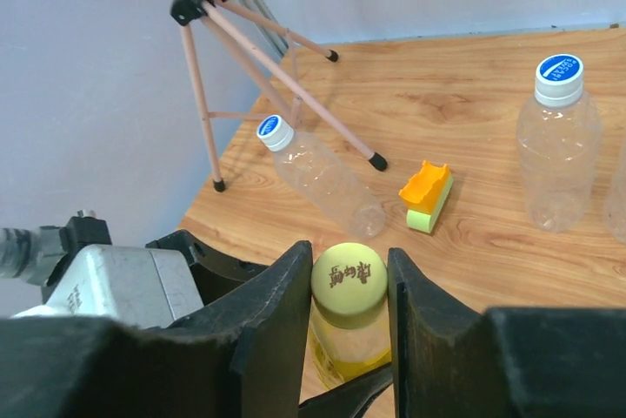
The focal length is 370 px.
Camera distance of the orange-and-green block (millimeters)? roughly 444mm
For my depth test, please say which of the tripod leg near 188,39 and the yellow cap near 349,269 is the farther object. the tripod leg
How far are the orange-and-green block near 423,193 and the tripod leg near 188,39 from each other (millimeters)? roughly 365mm
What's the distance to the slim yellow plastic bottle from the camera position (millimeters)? roughly 150mm
